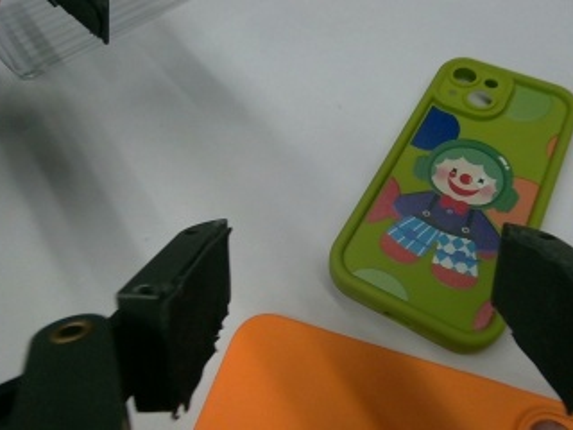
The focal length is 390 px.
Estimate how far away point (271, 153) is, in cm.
21.3
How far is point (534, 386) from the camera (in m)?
0.148
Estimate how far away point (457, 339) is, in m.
0.148
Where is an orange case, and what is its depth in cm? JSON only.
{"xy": [303, 378], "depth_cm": 14.6}
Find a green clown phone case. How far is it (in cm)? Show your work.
Position in the image: (464, 180)
Edges: (376, 172), (525, 225)
Span in pixels = √((525 - 376)² + (225 - 172)²) = 158 px
Actual span ≈ 6.9 cm
Distance from the camera = focal length · actual span / span in pixels = 390 · 6.9 / 158 = 17.0 cm
